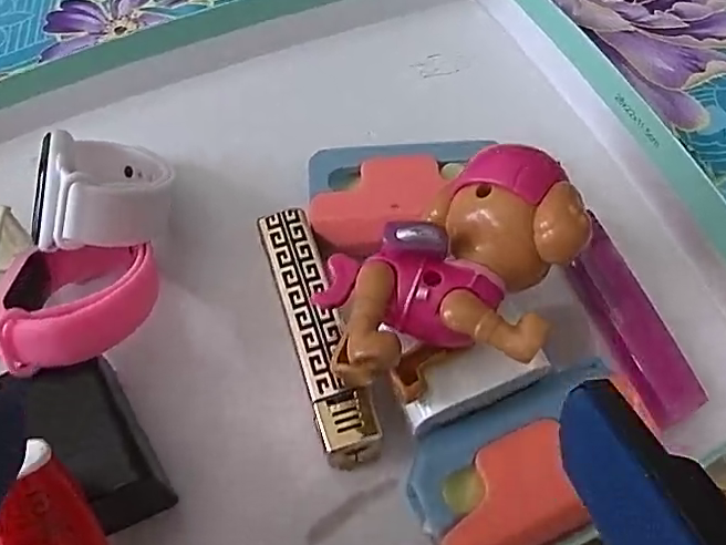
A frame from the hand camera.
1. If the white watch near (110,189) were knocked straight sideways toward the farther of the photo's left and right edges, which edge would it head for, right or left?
right
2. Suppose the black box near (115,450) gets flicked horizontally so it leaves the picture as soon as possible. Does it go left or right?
left
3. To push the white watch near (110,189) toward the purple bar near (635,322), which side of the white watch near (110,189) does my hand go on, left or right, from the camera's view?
left
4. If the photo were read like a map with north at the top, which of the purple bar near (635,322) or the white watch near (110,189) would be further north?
the white watch
